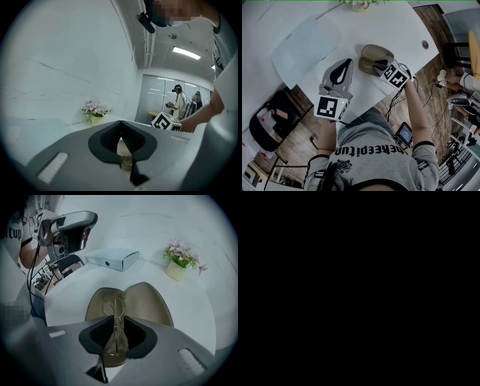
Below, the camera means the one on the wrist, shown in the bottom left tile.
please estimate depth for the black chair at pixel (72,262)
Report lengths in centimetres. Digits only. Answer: 70.1
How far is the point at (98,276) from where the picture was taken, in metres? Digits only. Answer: 0.257
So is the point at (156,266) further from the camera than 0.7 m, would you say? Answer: No
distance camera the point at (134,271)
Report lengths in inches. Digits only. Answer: 10.6
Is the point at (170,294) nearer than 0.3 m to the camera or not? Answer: Yes
